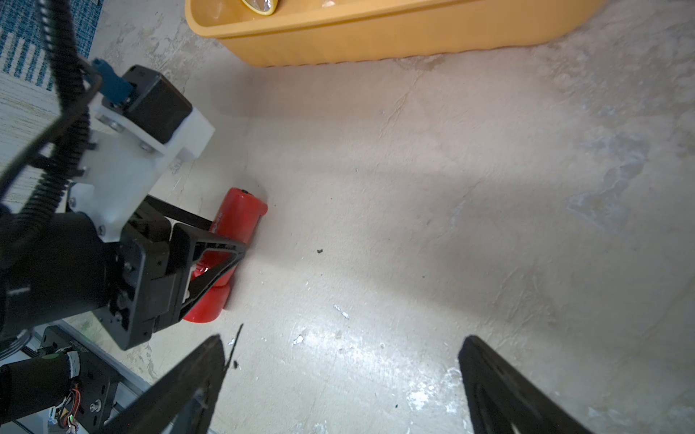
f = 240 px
Robot self-check: advance 4 inches in gripper direction; still short of the yellow tray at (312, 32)?
Options: No | Yes
Yes
Where is the yellow tray left-right relative to the gripper fingers, and how far?
Options: left 1 inch | right 1 inch
left 1 inch
Using the camera on my hand, how far up or down is the yellow tray from where I point?
Options: up 5 inches | down 5 inches
up 5 inches
